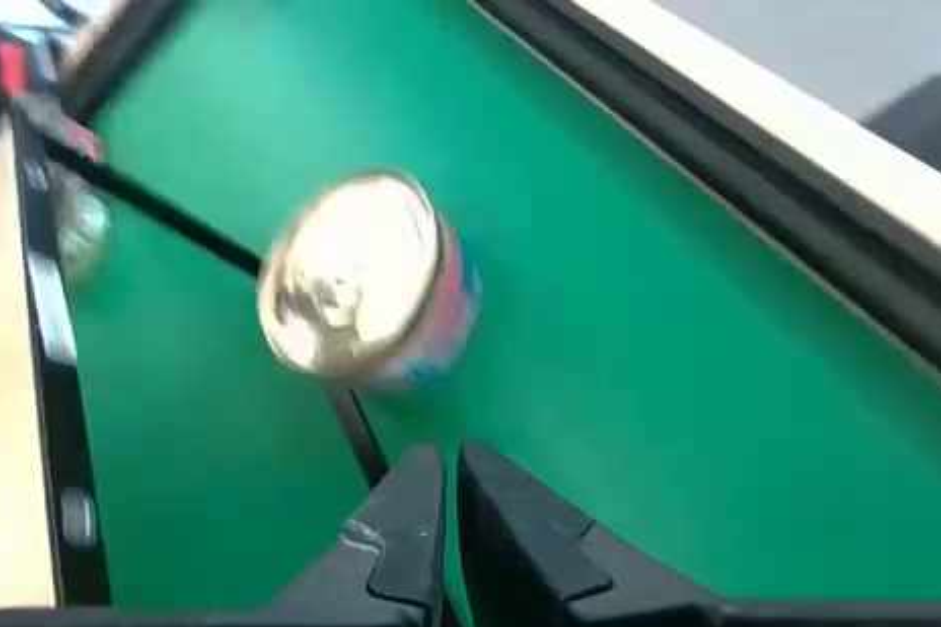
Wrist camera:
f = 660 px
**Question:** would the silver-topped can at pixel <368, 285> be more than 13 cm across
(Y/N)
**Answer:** N

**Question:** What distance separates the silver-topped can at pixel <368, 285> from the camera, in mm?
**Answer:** 258 mm

